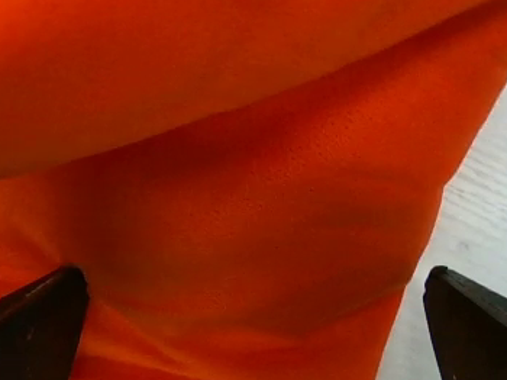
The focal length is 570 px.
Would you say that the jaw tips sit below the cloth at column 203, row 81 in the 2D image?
Yes.
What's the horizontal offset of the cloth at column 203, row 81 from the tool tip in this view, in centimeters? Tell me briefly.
1.0 cm to the left, roughly.
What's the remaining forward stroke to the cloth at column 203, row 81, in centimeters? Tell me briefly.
About 1.2 cm.
